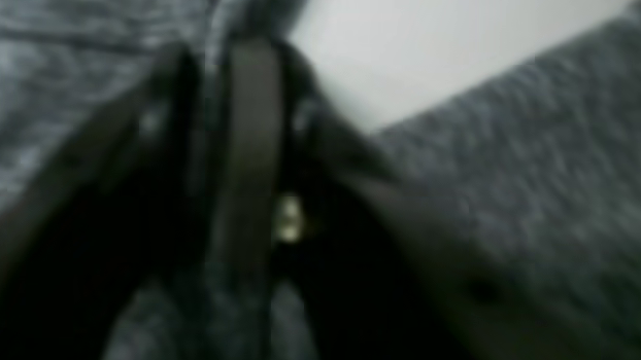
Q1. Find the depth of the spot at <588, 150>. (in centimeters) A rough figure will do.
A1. Depth: 12 centimeters.

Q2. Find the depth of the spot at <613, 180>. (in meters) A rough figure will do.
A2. Close to 0.12 meters.

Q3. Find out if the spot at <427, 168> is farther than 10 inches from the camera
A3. nope

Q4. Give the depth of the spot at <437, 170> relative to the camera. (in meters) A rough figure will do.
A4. I'd say 0.11 meters.

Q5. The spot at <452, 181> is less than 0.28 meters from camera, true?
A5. yep

